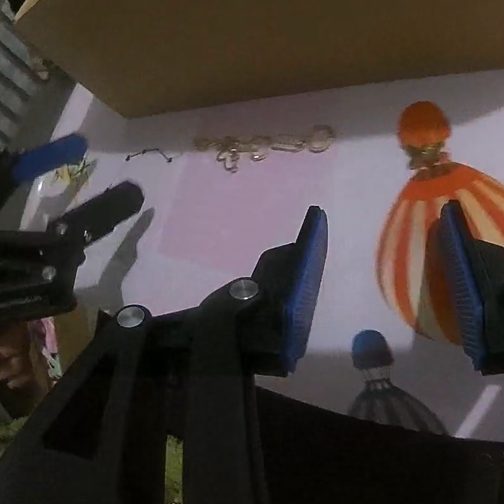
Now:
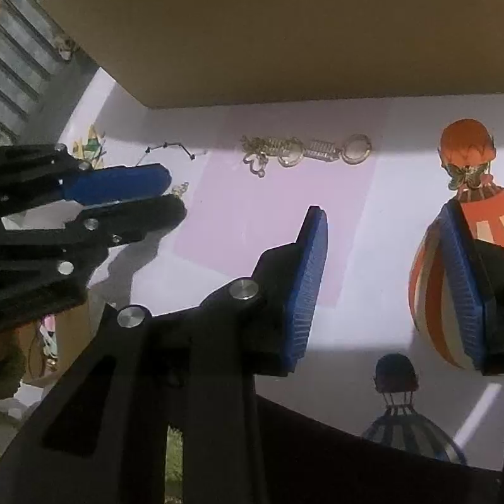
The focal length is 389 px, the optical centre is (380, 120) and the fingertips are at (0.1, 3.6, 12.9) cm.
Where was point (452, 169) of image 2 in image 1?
[410, 150]
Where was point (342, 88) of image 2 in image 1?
[302, 82]
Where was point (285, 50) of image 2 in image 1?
[245, 50]
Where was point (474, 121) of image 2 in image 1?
[429, 103]
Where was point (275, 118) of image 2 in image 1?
[243, 116]
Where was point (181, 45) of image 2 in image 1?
[151, 54]
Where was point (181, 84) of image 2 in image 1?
[155, 93]
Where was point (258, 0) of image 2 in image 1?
[217, 6]
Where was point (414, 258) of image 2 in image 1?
[379, 238]
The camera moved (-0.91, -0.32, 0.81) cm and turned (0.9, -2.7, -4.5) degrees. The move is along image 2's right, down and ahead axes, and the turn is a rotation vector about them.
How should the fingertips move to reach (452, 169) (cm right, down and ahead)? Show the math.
In image 1: (410, 150)
Lens distortion: small
Without the rotation = (410, 150) rotated by (-0.9, 2.7, 4.5) degrees = (426, 159)
Parallax in x = 426 - 452 = -26 px
Pixels from centre = 426 - 380 = 46 px
Depth = (focal length * move right - pixels from centre * move ahead) / parallax = (389 * (-0.91) - 46 * 0.81) / (-26) = (-353.99 - 37.26) / (-26) = -391.25 / (-26) = 15.0 cm
Right of the camera = (x - centre x) * depth / focal length = (452 - 380) * 15.0 / 389 = 2.8 cm
Down from the camera = (y - centre y) * depth / focal length = (169 - 120) * 15.0 / 389 = 1.9 cm
Offset = (right, down, depth) - fingertips = (2.8, 1.9, 15.0) - (0.1, 3.6, 12.9) = (2.7, -1.7, 2.1) cm
Between the fingers? no
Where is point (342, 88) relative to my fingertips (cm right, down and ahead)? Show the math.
In image 1: (302, 82)
Lens distortion: small
Without the rotation = (302, 82) rotated by (-0.9, 2.7, 4.5) degrees = (324, 83)
Parallax in x = 324 - 342 = -18 px
Pixels from centre = 324 - 380 = -56 px
Depth = (focal length * move right - pixels from centre * move ahead) / parallax = (389 * (-0.91) - (-56) * 0.81) / (-18) = (-353.99 - (-45.36)) / (-18) = -308.63 / (-18) = 17.1 cm
Right of the camera = (x - centre x) * depth / focal length = (342 - 380) * 17.1 / 389 = -1.7 cm
Down from the camera = (y - centre y) * depth / focal length = (88 - 120) * 17.1 / 389 = -1.4 cm
Offset = (right, down, depth) - fingertips = (-1.7, -1.4, 17.1) - (0.1, 3.6, 12.9) = (-1.8, -5.0, 4.2) cm
Between the fingers? no
